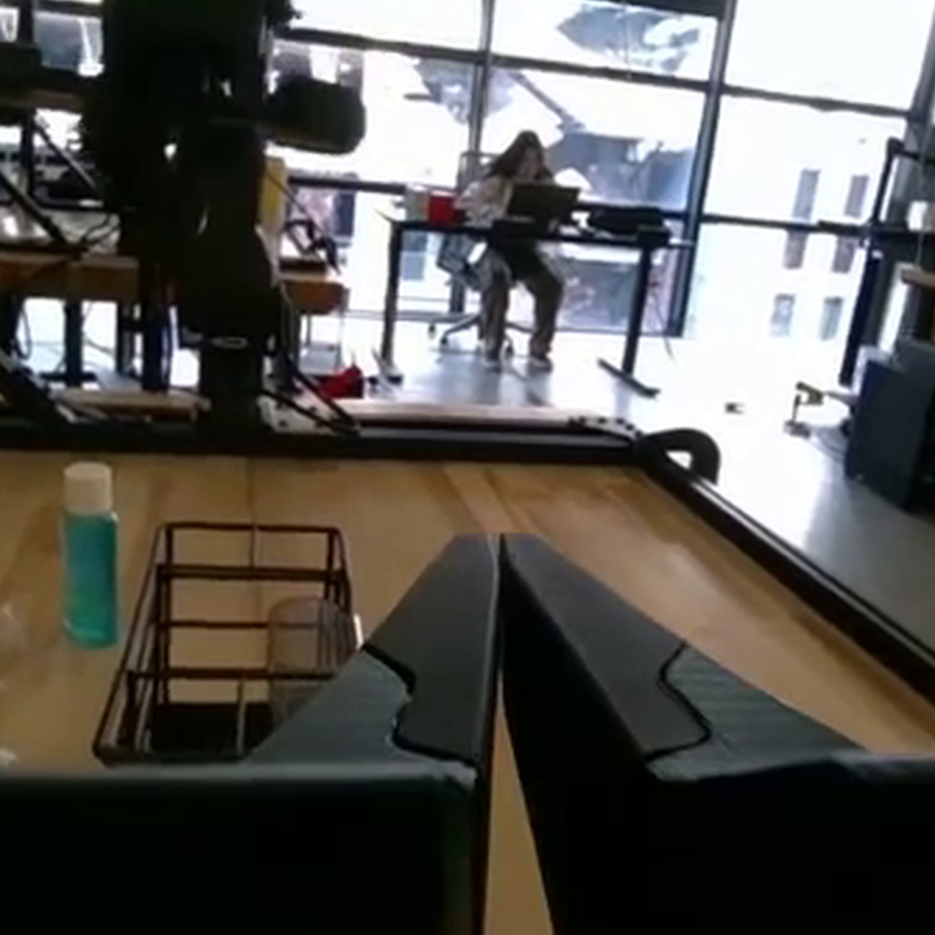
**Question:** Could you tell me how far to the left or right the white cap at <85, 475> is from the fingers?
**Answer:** For the white cap at <85, 475>: 17.5 cm to the left.

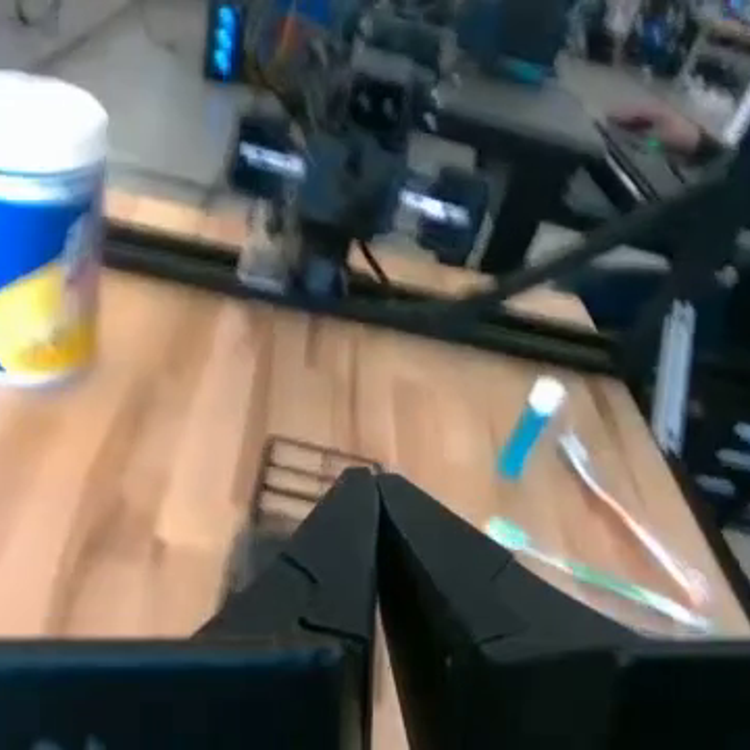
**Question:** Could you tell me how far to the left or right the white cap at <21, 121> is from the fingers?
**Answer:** For the white cap at <21, 121>: 19.6 cm to the left.

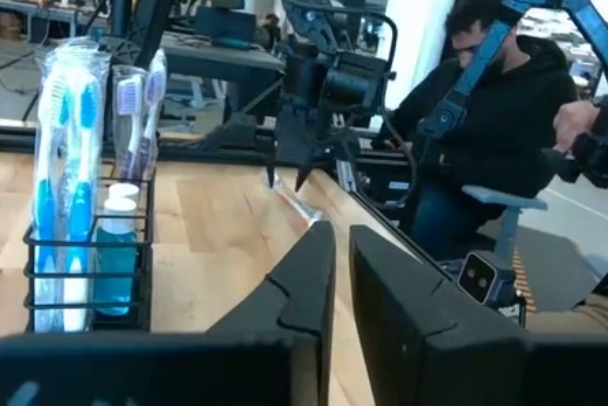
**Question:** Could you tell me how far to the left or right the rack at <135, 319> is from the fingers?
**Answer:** For the rack at <135, 319>: 13.0 cm to the left.

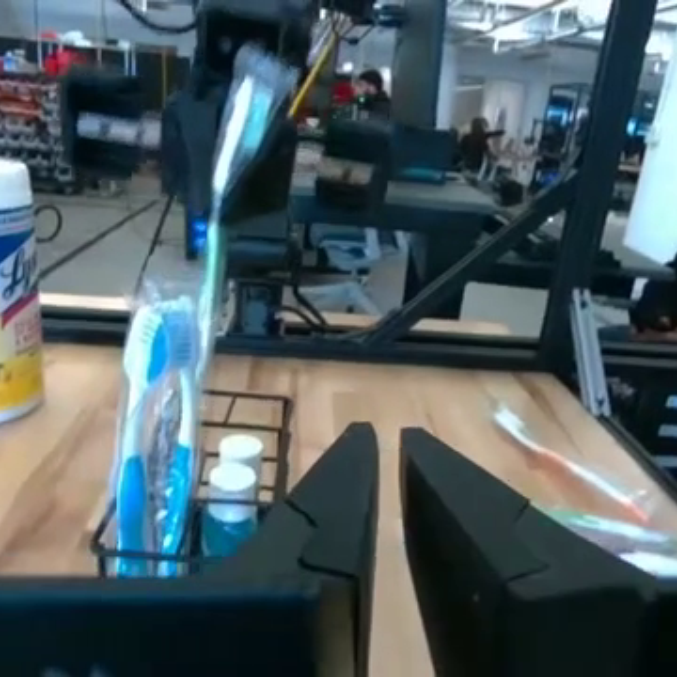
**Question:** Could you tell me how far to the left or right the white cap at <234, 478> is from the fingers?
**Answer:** For the white cap at <234, 478>: 5.9 cm to the left.

